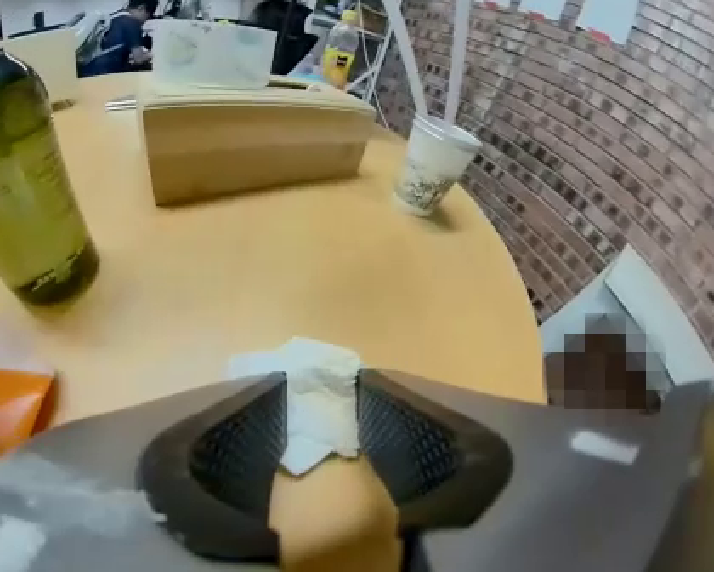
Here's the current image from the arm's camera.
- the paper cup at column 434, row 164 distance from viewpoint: 24.1 cm
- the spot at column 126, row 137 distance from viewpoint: 21.2 cm
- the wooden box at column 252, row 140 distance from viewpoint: 19.0 cm
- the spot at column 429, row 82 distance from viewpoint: 125.0 cm
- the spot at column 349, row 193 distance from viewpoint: 28.0 cm
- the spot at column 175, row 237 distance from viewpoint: 16.1 cm
